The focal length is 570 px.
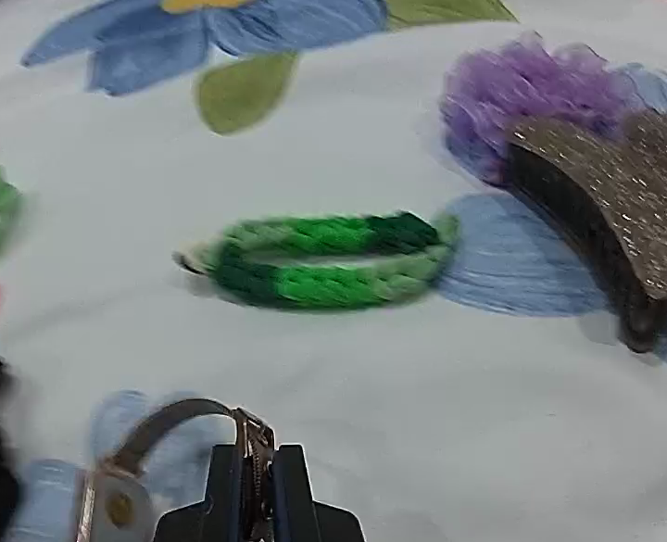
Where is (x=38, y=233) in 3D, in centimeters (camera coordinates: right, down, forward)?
(-13.5, -1.9, 23.9)

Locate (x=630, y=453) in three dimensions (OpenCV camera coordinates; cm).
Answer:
(8.2, 4.7, 13.3)

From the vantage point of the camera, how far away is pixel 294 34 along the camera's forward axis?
0.311m

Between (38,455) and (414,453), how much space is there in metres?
0.121

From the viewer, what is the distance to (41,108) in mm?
310

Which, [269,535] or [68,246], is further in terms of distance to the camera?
[68,246]

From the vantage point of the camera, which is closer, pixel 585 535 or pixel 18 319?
pixel 585 535

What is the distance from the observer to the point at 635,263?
0.481ft

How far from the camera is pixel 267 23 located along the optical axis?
1.051 feet

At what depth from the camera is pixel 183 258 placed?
19.5cm

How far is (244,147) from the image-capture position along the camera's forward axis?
0.247 meters

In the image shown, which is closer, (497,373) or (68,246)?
(497,373)

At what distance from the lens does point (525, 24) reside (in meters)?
0.287

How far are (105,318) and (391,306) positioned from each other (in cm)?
10.4

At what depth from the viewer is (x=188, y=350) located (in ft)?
0.595

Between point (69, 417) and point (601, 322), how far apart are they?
17.5 cm

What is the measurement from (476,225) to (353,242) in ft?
0.147

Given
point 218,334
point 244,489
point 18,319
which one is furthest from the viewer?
point 18,319

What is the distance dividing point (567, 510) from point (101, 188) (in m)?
0.229

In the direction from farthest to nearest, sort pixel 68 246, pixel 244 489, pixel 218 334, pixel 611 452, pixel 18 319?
1. pixel 68 246
2. pixel 18 319
3. pixel 218 334
4. pixel 611 452
5. pixel 244 489

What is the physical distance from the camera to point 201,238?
215 mm

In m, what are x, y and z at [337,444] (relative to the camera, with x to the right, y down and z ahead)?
(0.002, 0.047, 0.152)
